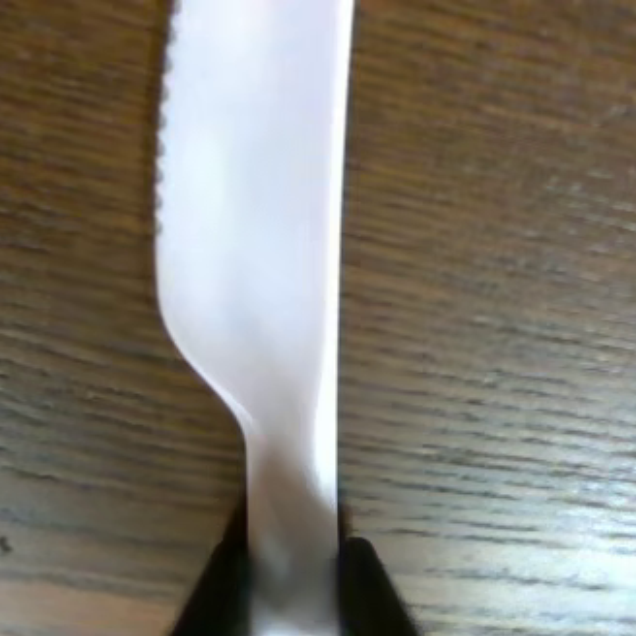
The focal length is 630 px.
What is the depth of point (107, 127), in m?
0.07
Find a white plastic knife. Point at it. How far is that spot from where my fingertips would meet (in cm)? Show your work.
Where the fingertips would meet: pixel (294, 573), depth ~ 9.5 cm
White plastic knife: pixel (256, 55), depth ~ 7.2 cm
Forward = object depth - fingertip depth = 7.2 - 9.5 = -2.3 cm
Right of the fingertips ~ -0.4 cm
Down from the fingertips ~ -6.8 cm
Straight-line distance = sqrt(forward**2 + right**2 + down**2) = sqrt((-2.3)**2 + (-0.4)**2 + (-6.8)**2) = 7.2 cm
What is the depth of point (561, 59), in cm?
7.8
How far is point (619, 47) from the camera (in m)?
0.08
